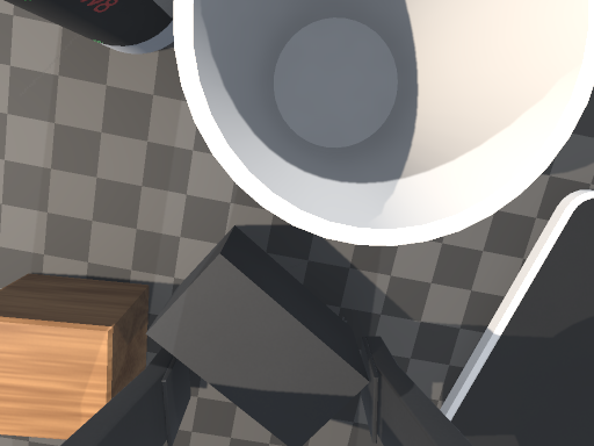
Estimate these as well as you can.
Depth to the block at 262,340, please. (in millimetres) approximately 130 millimetres
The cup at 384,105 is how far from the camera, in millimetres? approximately 149 millimetres
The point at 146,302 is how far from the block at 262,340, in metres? approximately 0.056 metres
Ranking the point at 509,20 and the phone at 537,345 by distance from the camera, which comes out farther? the phone at 537,345
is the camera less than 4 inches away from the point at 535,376 no
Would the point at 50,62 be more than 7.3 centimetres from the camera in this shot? yes
